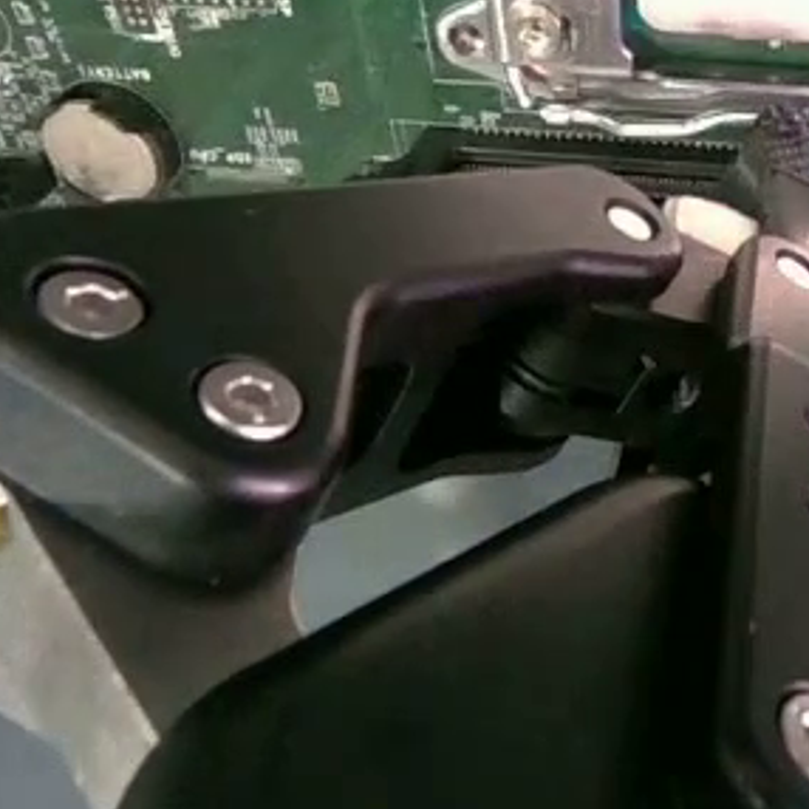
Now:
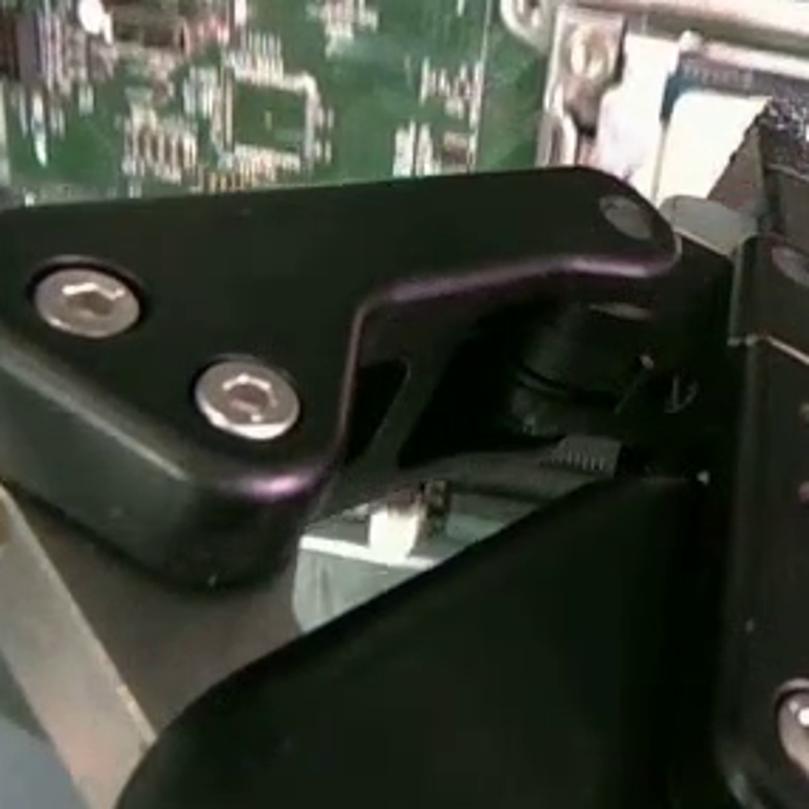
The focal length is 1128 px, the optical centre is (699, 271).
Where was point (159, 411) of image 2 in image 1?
on the gripper
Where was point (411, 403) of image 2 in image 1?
on the gripper
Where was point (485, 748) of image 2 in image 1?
on the gripper
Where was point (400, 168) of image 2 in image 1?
out of view
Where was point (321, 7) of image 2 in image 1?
out of view
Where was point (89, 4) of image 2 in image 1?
out of view
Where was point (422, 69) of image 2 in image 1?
out of view
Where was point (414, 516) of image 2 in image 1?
hidden
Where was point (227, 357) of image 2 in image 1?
on the gripper
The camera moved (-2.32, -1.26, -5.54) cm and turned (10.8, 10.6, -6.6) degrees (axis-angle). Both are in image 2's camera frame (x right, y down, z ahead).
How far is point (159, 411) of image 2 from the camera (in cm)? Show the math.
Same point in image 1: it moves with the camera, so can't triangulate
Estimated depth ≈ 6.7 cm
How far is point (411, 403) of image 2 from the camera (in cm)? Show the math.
Same point in image 1: it moves with the camera, so can't triangulate
Estimated depth ≈ 9.7 cm
